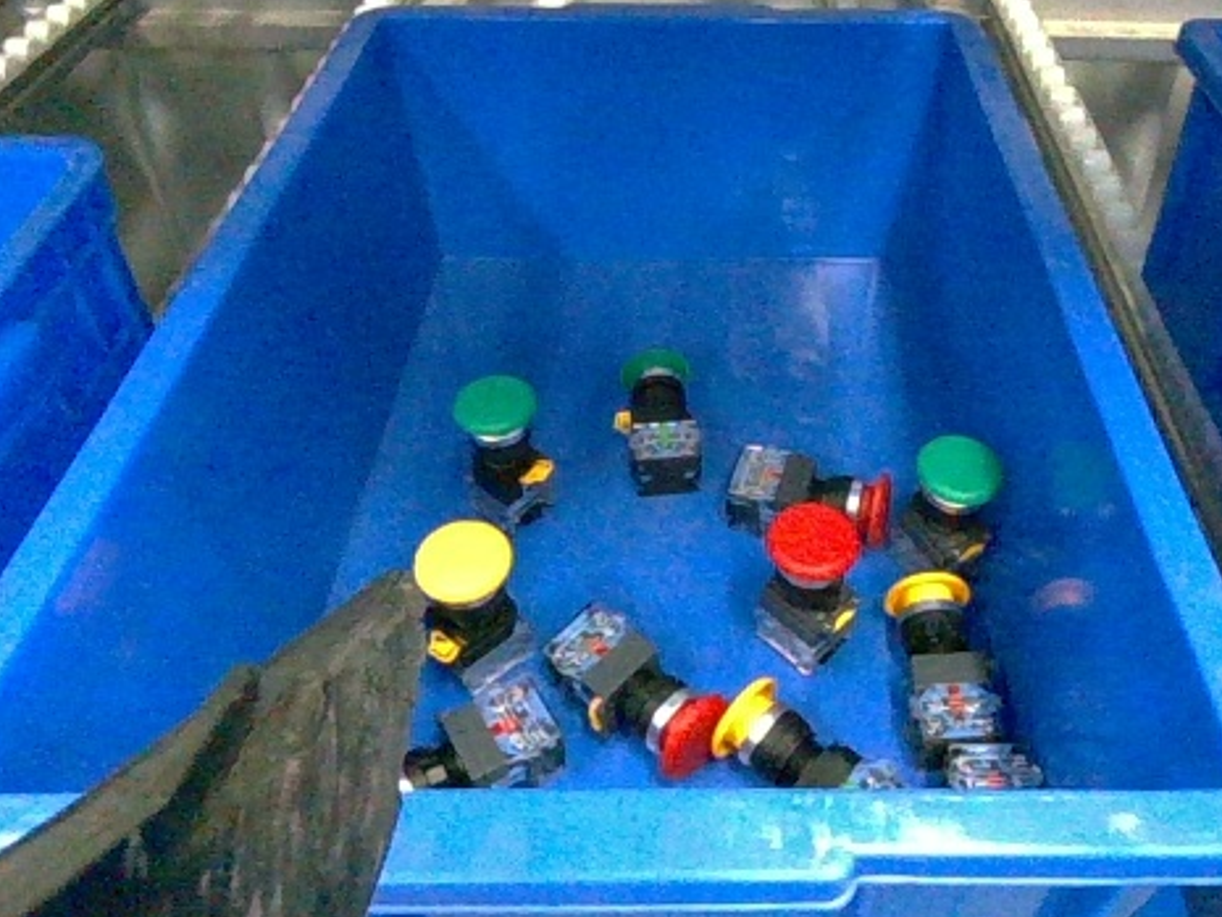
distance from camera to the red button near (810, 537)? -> 17.6 in
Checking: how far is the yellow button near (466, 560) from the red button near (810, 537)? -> 5.6 in
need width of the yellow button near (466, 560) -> 1.5 in
